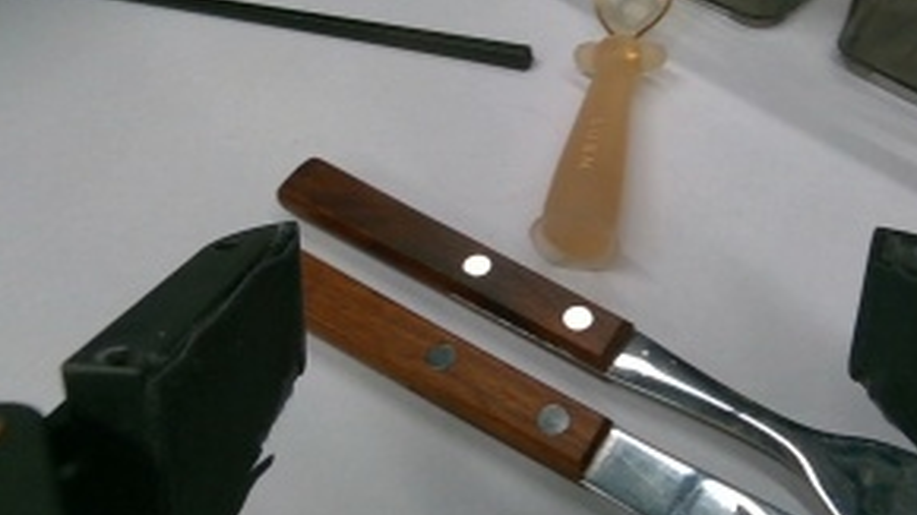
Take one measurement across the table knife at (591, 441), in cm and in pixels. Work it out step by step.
Real size ≈ 1.3 cm
Edge pixels: (572, 478), (605, 417)
Size in the image = √((605 − 572)² + (478 − 417)²) = 69 px
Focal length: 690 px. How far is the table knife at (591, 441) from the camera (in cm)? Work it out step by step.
Depth = focal length × real size / size in the image = 690 × 1.3 / 69 = 13.0 cm
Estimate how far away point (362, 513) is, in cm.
13.2
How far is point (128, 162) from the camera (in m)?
0.20
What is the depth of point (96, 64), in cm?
24.1
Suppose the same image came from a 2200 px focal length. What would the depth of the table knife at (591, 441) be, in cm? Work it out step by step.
Depth = focal length × real size / size in the image = 2200 × 1.3 / 69 = 41.4 cm
